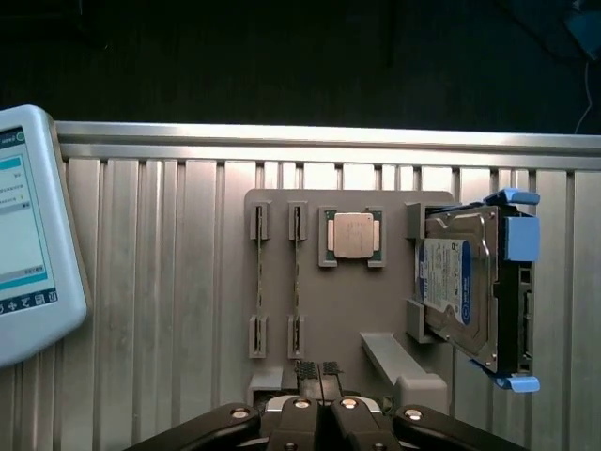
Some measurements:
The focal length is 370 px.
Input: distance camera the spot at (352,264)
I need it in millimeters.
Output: 364 millimeters
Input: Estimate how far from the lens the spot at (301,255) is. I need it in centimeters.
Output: 36.4 centimeters
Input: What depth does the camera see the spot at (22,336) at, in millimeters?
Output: 329 millimeters
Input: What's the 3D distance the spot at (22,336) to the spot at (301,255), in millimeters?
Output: 264 millimeters
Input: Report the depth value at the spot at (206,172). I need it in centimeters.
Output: 37.6 centimeters
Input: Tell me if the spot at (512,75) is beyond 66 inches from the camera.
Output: no
